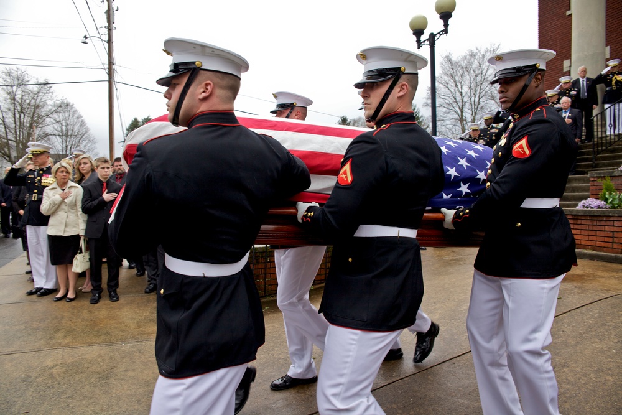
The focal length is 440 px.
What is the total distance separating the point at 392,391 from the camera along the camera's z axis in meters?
2.78

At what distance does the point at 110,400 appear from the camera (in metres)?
2.81

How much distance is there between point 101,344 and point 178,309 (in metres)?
2.71

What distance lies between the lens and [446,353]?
3.28m

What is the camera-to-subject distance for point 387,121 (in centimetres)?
198

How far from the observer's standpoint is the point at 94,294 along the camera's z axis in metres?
5.17

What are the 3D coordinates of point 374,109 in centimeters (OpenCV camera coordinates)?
(29, -46, 204)

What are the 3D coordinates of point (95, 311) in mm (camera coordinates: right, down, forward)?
(-2363, 1139, 4797)

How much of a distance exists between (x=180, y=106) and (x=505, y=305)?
5.83ft

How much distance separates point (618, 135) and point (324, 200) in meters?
9.91

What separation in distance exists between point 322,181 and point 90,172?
4377 mm

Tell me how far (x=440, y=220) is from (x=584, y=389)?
1407 millimetres

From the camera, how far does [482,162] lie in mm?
2797

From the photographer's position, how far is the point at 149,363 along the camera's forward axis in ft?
11.1

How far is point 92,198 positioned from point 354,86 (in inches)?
168

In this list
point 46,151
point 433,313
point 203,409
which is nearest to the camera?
point 203,409

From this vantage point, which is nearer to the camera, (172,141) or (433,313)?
(172,141)

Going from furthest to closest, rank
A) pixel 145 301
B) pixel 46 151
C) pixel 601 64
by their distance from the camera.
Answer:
1. pixel 601 64
2. pixel 46 151
3. pixel 145 301

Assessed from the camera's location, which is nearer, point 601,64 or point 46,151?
point 46,151

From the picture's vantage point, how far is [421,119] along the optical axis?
124ft

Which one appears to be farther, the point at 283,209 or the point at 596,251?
the point at 596,251

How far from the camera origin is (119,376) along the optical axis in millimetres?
3152

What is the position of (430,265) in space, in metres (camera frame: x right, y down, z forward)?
(1.69, 0.83, 6.21)
